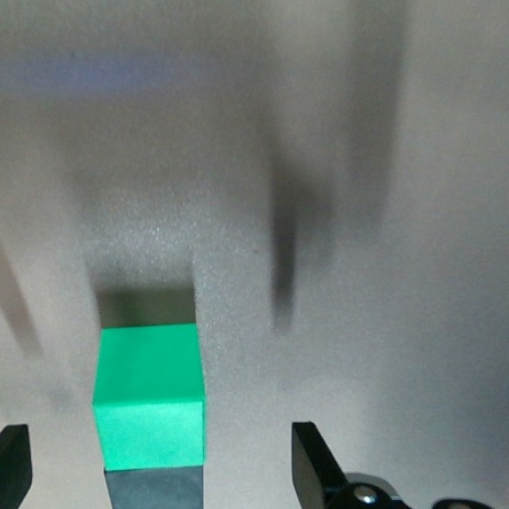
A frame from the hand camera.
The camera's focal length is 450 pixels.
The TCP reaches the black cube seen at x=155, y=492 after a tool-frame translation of 4 mm to the left, 34 mm down and 14 mm forward.
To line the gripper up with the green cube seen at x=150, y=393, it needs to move 2 mm to the left.
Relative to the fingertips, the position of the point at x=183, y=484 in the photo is lower.
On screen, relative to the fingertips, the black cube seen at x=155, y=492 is lower.
